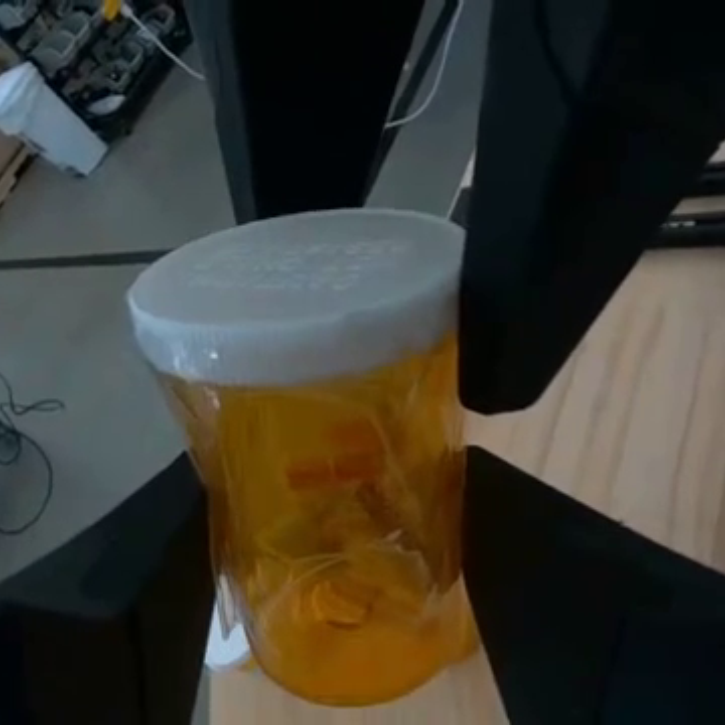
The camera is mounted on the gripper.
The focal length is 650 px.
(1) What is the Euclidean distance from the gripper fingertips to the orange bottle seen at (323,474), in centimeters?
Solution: 3.4 cm
